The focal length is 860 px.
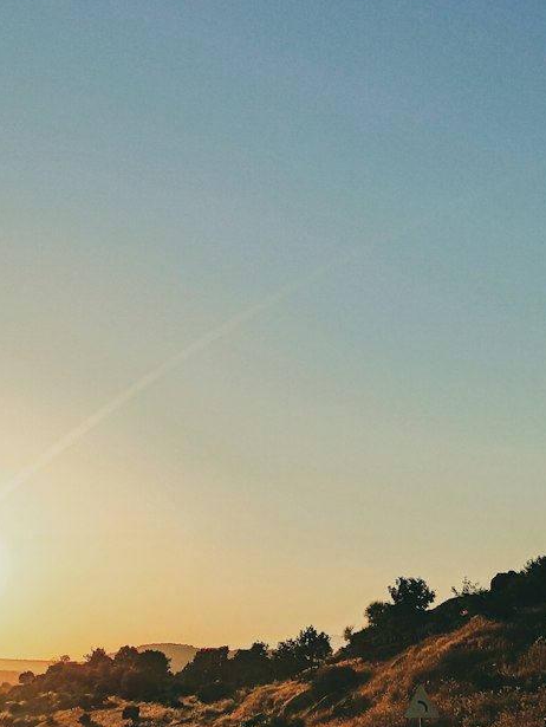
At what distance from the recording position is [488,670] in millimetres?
36528

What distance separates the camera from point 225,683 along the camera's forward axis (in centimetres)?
7974

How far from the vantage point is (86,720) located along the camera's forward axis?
6753 cm

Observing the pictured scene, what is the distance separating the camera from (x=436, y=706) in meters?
33.8

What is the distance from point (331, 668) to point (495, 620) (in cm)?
1221

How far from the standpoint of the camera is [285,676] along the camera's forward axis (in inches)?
3002

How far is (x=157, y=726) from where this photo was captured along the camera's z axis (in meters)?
59.2

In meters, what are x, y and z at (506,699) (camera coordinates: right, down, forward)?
(8.20, 11.77, 31.15)

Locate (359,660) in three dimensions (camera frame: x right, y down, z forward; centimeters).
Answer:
(522, 1781, 5310)

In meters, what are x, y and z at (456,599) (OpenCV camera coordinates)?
(11.57, 14.85, 55.43)

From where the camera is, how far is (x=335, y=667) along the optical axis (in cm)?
5138

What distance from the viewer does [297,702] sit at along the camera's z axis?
1971 inches

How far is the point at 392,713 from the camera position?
37360 millimetres
